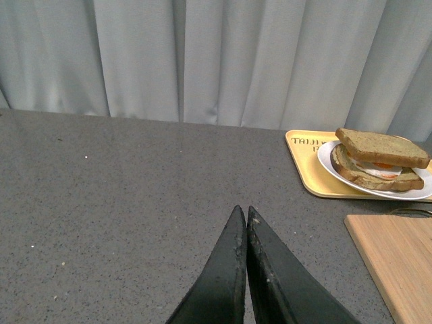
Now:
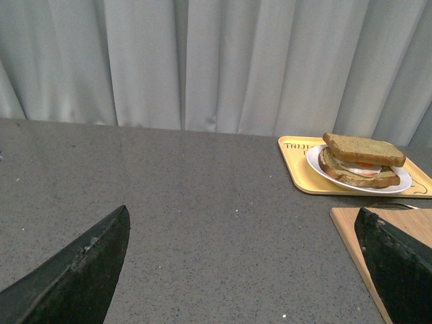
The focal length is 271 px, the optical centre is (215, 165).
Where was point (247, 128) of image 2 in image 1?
[251, 121]
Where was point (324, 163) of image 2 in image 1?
[337, 162]
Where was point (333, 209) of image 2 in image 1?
[348, 216]
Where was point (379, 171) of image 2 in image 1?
[400, 172]
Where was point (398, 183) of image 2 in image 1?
[421, 188]
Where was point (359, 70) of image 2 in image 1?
[377, 58]
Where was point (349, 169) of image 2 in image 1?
[366, 170]
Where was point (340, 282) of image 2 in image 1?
[360, 306]
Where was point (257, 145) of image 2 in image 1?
[262, 140]
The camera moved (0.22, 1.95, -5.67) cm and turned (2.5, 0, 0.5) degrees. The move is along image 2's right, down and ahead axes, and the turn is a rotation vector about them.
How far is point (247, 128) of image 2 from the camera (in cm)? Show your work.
In image 1: (251, 121)
Lens distortion: small
With the camera's turn undone = (251, 121) rotated by (-2.5, 0, -0.5) degrees = (250, 133)
Disparity in y = 133 - 128 = 5 px, too small to triangulate
Estimated depth ≈ 72.4 cm
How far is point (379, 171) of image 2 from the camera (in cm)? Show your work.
In image 1: (400, 172)
Lens distortion: small
With the camera's turn undone = (400, 172) rotated by (-2.5, 0, -0.5) degrees = (400, 182)
Disparity in x = 400 - 379 = 21 px
Pixels from centre = 400 - 215 = 185 px
Depth = (focal length * move right - pixels from centre * move ahead) / disparity = (271 * 0.22 - 185 * (-5.67)) / 21 = (59.62 - (-1048.95)) / 21 = 1108.57 / 21 = 52.8 cm
